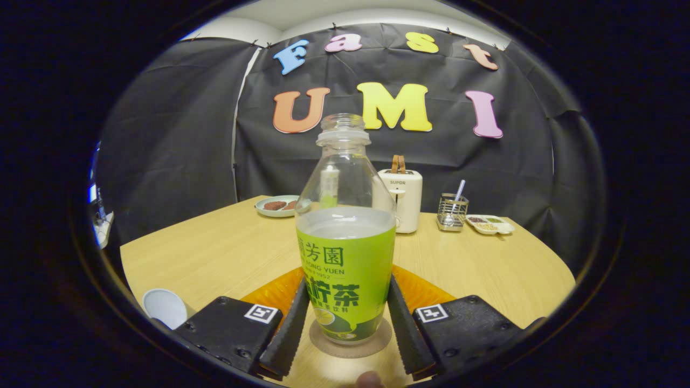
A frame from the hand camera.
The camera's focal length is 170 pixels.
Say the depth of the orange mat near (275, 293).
3.4 in.
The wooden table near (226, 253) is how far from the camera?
11.6 in.
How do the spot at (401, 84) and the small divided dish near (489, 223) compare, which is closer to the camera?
The small divided dish near (489, 223).
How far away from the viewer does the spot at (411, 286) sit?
3.9 in.
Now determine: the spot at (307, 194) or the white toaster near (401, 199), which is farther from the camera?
The white toaster near (401, 199).
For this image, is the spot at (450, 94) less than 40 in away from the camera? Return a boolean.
True
